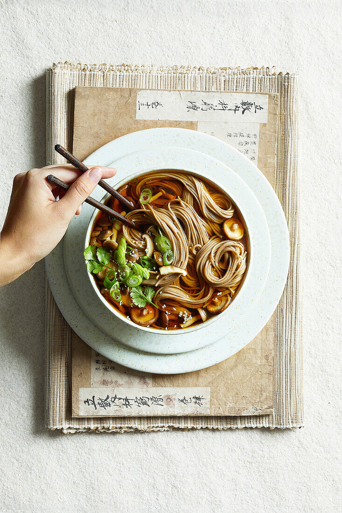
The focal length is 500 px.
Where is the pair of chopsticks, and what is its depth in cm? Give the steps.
Pixel: (101, 183)
Opposite edges: (54, 148), (134, 224)
Apparent span = sqrt((134 - 54)**2 + (224 - 148)**2) = 110 px
Physical span ~ 11.9 cm
Distance from the camera = focal length * physical span / apparent span = 500 * 11.9 / 110 = 54.1 cm
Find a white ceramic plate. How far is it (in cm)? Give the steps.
Pixel: (259, 307)
Opposite edges: (134, 368), (233, 149)
Apparent span = sqrt((233 - 134)**2 + (368 - 149)**2) = 240 px
Physical span ~ 29.6 cm
Distance from the camera = focal length * physical span / apparent span = 500 * 29.6 / 240 = 61.7 cm
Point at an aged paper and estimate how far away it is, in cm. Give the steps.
Pixel: (230, 374)
Opposite edges: (158, 92), (184, 412)
Apparent span = sqrt((184 - 158)**2 + (412 - 92)**2) = 321 px
Physical span ~ 41.1 cm
Distance from the camera = focal length * physical span / apparent span = 500 * 41.1 / 321 = 64.0 cm
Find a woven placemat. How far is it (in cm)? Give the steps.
Pixel: (286, 198)
Opposite edges: (178, 67), (194, 426)
Apparent span = sqrt((194 - 178)**2 + (426 - 67)**2) = 359 px
Physical span ~ 46.7 cm
Distance from the camera = focal length * physical span / apparent span = 500 * 46.7 / 359 = 65.0 cm
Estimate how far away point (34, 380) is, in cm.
67.5
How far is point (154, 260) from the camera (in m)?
0.552
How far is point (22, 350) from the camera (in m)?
0.677
